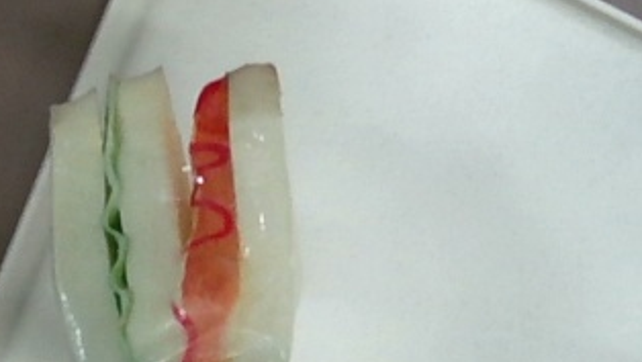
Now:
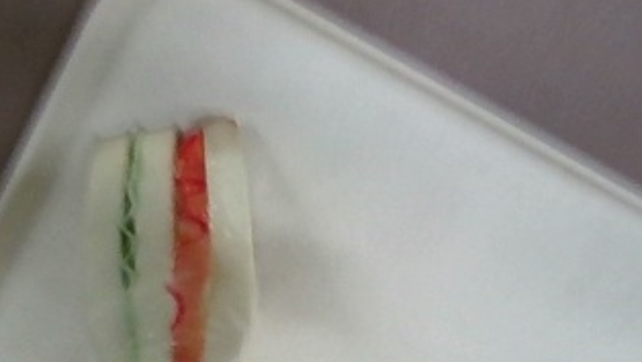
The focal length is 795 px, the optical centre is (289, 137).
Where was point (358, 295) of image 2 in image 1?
[417, 154]
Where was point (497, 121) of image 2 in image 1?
out of view
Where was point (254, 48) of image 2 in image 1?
out of view
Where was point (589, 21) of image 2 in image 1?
out of view
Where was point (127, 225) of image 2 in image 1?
moved
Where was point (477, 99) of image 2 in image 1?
out of view
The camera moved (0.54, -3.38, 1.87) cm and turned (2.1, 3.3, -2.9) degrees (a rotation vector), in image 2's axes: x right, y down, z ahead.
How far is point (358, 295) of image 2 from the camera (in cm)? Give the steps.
Same point in image 1: (417, 154)
Lens distortion: small
With the camera's turn undone = (417, 154) rotated by (-2.1, -3.3, 2.9) degrees = (369, 188)
Shift in y = 188 - 295 = -107 px
Pixels from centre = 188 - 137 = 51 px
Depth = (focal length × move down - pixels from centre × move ahead) / shift = (795 × (-3.38) - 51 × 1.87) / (-107) = (-2687.1 - 95.37) / (-107) = -2782.47 / (-107) = 26.0 cm
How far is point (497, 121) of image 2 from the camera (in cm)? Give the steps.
Same point in image 1: out of view, so can't triangulate
Depth ≈ 24.7 cm
